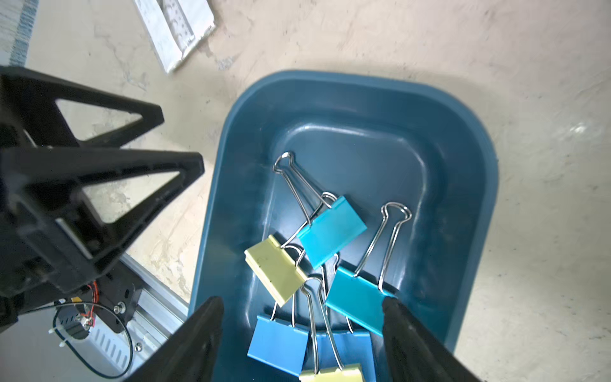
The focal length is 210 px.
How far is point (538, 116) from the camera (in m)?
0.15
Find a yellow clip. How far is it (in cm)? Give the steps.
Pixel: (270, 261)
Endpoints: (261, 280), (291, 257)
Apparent span = sqrt((291 - 261)^2 + (280 - 257)^2) = 38 px
Real span: about 3.4 cm
Depth = focal length * real span / apparent span = 210 * 3.4 / 38 = 18.8 cm
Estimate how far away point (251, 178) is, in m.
0.19
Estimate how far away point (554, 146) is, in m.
0.15
